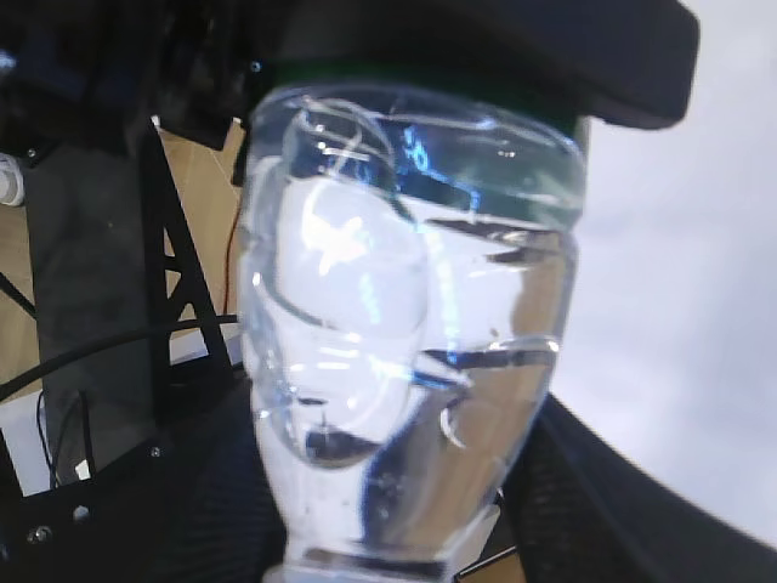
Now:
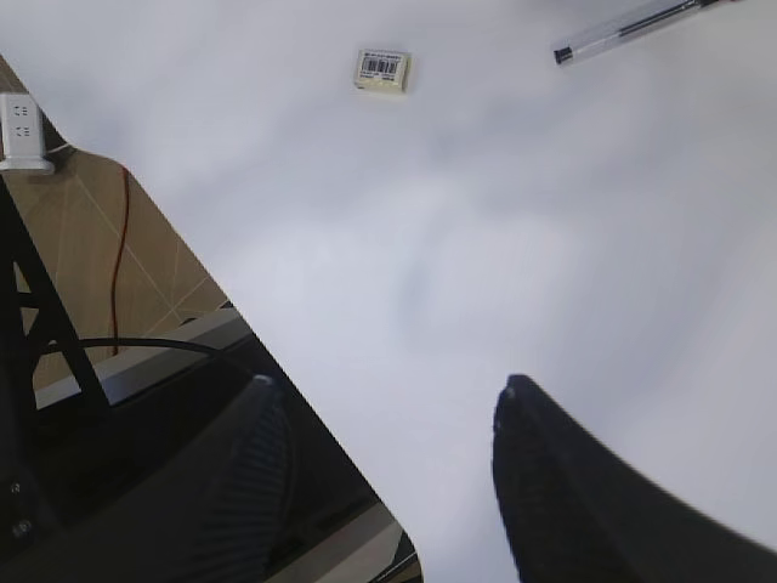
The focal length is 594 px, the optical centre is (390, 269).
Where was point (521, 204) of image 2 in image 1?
[715, 224]
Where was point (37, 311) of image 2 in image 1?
[179, 276]
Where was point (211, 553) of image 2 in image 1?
on the gripper
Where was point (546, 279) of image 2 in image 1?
[737, 314]
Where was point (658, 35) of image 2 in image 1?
out of view
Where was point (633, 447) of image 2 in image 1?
out of view
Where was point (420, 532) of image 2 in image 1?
hidden
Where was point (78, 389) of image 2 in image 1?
[205, 350]
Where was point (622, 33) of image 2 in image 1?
out of view
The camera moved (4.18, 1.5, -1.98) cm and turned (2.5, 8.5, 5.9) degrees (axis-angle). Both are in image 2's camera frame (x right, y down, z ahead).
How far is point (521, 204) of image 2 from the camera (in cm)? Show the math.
Same point in image 1: (715, 224)
Lens distortion: small
With the camera's turn undone = (715, 224) rotated by (-2.5, -8.5, -5.9) degrees = (603, 226)
Disparity in x = 603 - 521 = 82 px
Pixels from centre = 603 - 390 = 213 px
Depth = (focal length × move right - pixels from centre × move ahead) / disparity = (594 × 4.18 - 213 × (-1.98)) / 82 = (2482.92 - (-421.74)) / 82 = 2904.66 / 82 = 35.4 cm
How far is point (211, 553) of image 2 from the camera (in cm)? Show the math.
Same point in image 1: it moves with the camera, so can't triangulate
Depth by eye ≈ 7.5 cm
